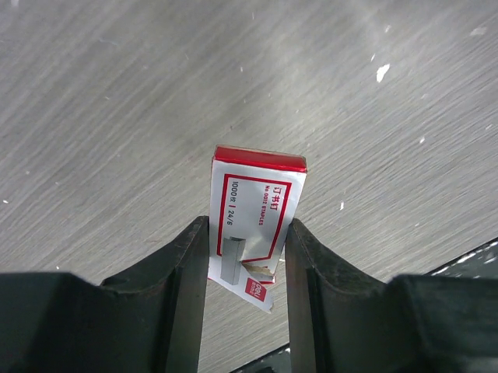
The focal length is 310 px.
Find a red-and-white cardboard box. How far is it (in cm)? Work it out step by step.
Location: (257, 184)
Opposite edges: (209, 214), (285, 234)
Apparent span = √((285 − 209)² + (234 − 214)²) = 79 px
True span ≈ 3.3 cm
Distance from the camera = focal length × true span / apparent span = 310 × 3.3 / 79 = 12.9 cm
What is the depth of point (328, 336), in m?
0.060
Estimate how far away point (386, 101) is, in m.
0.219
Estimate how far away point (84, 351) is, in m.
0.038
